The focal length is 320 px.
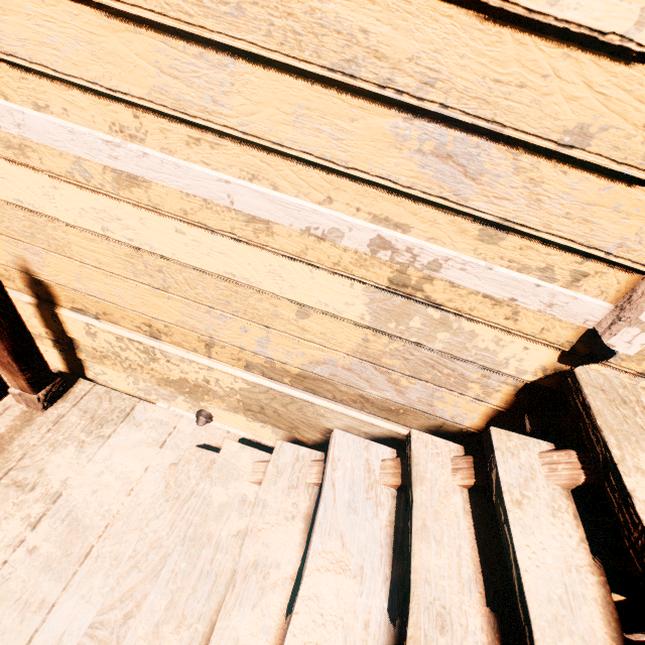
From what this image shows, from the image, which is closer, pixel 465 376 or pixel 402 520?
pixel 402 520

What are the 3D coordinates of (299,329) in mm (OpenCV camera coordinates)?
(-105, 30, 1488)

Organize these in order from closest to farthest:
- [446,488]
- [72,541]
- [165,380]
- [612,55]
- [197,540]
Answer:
1. [612,55]
2. [446,488]
3. [197,540]
4. [72,541]
5. [165,380]

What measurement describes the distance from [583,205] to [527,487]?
84cm

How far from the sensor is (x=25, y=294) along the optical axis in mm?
1859

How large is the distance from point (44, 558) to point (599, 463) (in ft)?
7.69

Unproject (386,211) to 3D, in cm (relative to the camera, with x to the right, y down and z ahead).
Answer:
(21, -37, 106)

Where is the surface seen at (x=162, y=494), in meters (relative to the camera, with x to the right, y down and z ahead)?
(-0.81, 0.87, 1.63)

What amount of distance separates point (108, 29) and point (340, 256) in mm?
942

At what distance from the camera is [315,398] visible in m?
1.82

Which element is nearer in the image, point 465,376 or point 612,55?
point 612,55

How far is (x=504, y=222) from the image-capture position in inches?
38.7

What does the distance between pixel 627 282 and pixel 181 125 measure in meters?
1.51

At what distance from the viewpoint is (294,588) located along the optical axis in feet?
3.83

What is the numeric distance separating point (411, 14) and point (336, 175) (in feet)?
1.34

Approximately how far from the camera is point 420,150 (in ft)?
3.03

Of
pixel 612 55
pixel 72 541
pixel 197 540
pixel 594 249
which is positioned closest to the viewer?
pixel 612 55

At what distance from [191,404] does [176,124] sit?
5.63ft

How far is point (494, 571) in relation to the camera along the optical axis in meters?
0.97

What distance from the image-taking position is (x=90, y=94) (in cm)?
105

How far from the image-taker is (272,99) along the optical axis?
3.06ft

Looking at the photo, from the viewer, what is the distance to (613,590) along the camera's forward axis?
2.05 m

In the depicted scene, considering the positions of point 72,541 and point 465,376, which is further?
point 72,541
